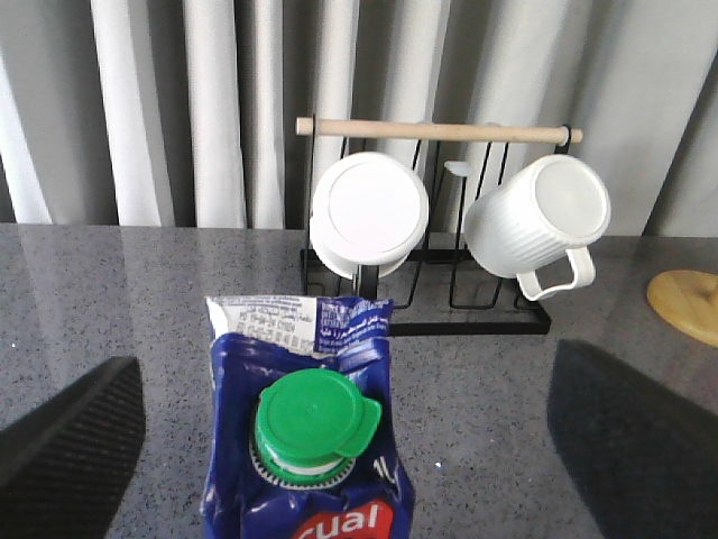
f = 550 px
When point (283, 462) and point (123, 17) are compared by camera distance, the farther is point (123, 17).
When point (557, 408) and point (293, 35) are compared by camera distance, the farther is point (293, 35).
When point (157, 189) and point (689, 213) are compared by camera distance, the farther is point (689, 213).
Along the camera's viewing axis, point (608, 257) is 656 mm out.
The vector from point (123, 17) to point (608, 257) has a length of 574 mm.
